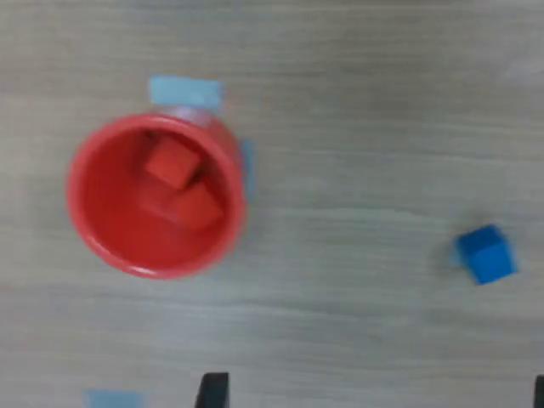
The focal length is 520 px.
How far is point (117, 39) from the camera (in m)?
0.320
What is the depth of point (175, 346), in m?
0.402
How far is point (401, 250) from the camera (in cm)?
36.1
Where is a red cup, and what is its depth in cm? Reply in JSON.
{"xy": [114, 199], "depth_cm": 31.9}
